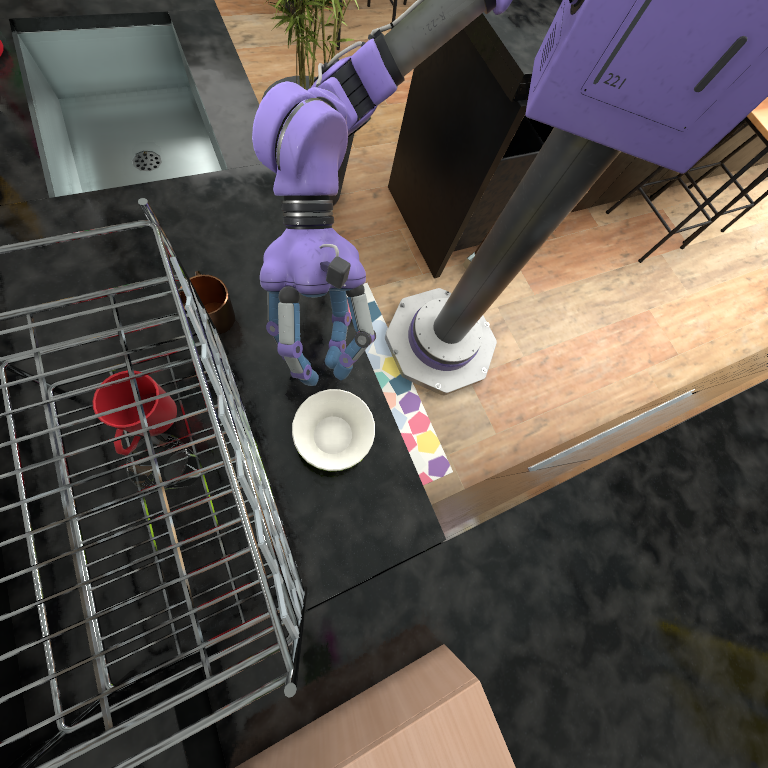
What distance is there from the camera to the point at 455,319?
147.4 centimetres

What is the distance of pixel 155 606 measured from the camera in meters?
0.533

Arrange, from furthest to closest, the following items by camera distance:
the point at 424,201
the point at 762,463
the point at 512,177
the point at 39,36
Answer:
1. the point at 424,201
2. the point at 512,177
3. the point at 39,36
4. the point at 762,463

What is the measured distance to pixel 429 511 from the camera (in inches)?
25.21

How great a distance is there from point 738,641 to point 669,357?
1.738 m

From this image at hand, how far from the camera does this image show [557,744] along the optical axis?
56.3 cm

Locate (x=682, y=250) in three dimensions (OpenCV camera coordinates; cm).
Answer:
(182.9, -81.8, 230.1)

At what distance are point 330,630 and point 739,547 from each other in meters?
0.777

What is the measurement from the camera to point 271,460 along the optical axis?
62.3 cm

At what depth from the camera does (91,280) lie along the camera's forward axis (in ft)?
2.197

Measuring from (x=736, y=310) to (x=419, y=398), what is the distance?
205.1 cm

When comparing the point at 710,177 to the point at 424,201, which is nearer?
the point at 424,201

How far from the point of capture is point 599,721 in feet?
1.909

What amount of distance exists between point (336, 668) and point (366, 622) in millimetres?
71

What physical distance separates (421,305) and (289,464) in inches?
52.14

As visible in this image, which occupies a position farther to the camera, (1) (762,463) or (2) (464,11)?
(1) (762,463)

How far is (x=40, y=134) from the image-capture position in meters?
0.775

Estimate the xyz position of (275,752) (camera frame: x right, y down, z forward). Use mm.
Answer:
(-141, 477, 486)

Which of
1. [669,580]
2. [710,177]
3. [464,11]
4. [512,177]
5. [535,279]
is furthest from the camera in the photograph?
[710,177]

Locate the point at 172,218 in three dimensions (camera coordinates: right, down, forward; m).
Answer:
(-0.415, -0.325, 0.737)

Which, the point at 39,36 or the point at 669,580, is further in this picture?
the point at 39,36

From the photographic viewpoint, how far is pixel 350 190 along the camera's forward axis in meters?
2.011

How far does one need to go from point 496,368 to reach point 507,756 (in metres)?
1.522
